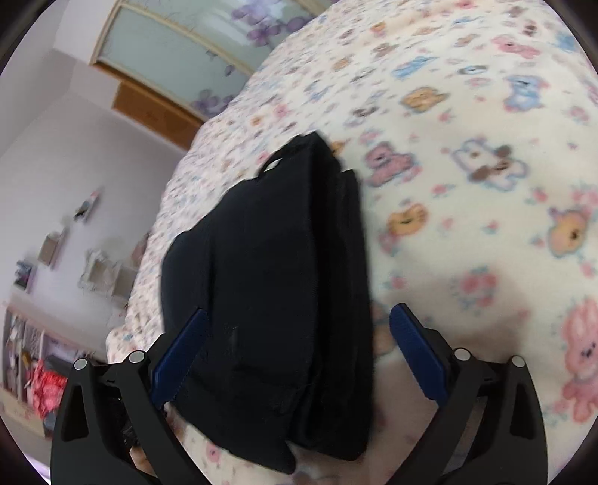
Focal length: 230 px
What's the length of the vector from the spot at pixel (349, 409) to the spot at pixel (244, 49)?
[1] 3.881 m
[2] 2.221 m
2
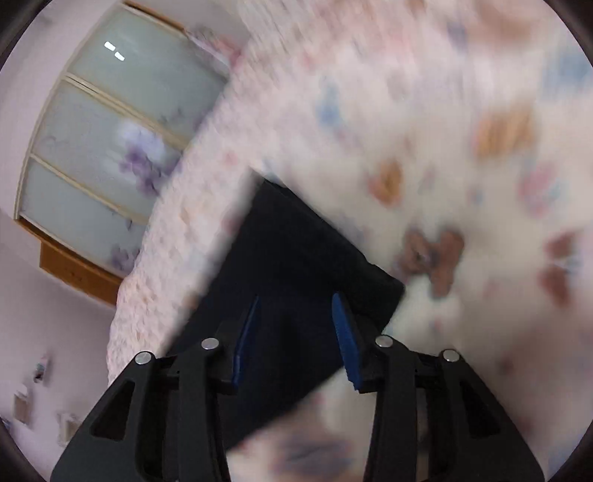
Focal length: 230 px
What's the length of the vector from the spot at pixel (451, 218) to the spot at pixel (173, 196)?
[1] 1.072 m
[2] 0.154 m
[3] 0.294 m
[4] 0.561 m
1
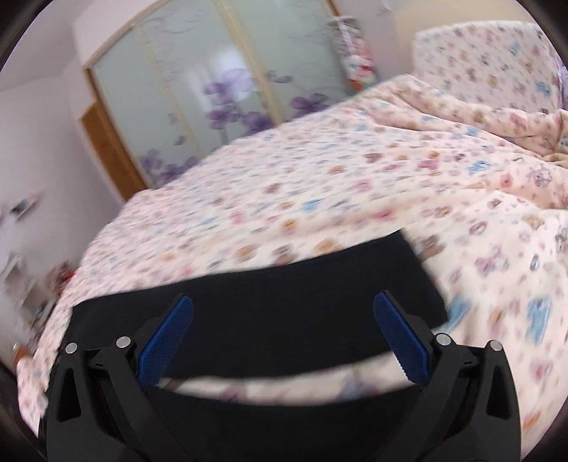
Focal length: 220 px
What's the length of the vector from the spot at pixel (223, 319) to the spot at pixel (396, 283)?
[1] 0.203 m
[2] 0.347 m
1
